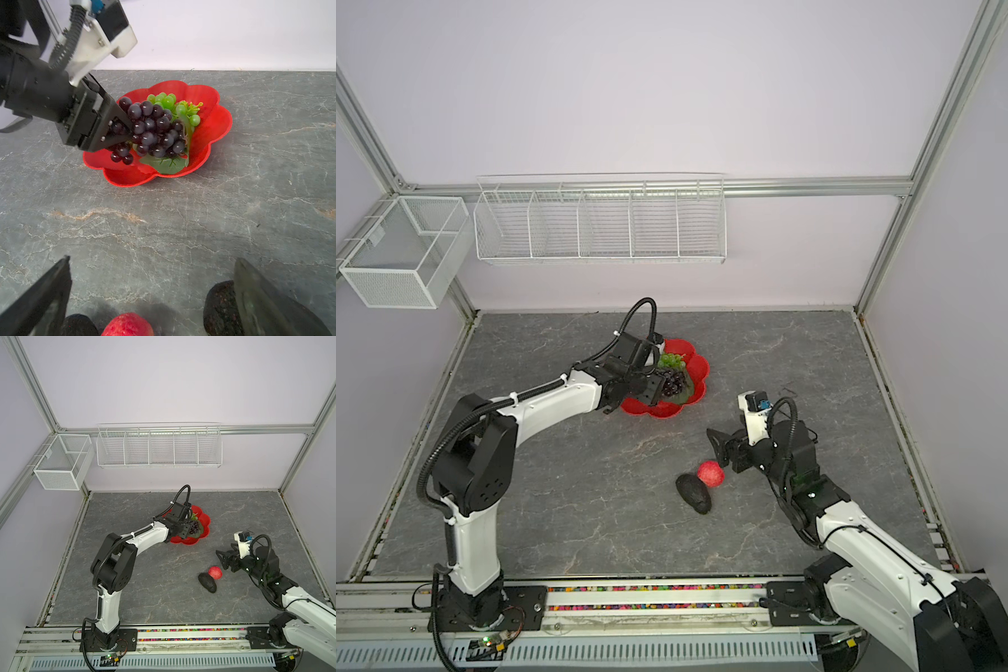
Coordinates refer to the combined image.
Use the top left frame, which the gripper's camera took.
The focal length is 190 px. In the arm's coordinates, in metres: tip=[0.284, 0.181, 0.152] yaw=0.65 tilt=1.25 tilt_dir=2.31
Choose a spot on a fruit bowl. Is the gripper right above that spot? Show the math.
Fruit bowl: pixel (214, 128)
Going straight down, the gripper lands at: (186, 312)
Gap right in the picture: about 0.081 m
Gap up in the picture: about 0.219 m
Picture right, in the arm's axes = (cos(yaw), sin(yaw)) = (cos(0.65), sin(0.65)) = (0.796, 0.605)
Picture up, in the arm's axes = (-sin(yaw), cos(yaw)) = (-0.605, 0.796)
Move = gap right * picture right + gap up * picture up = 0.081 * (0.796, 0.605) + 0.219 * (-0.605, 0.796) = (-0.068, 0.223) m
Goal = tip + move = (0.284, 0.181) + (-0.068, 0.223) = (0.216, 0.404) m
Distance to move = sqrt((-0.068)^2 + 0.223^2) = 0.233 m
Lined up (within 0.02 m)? 0.233 >= 0.02, so no
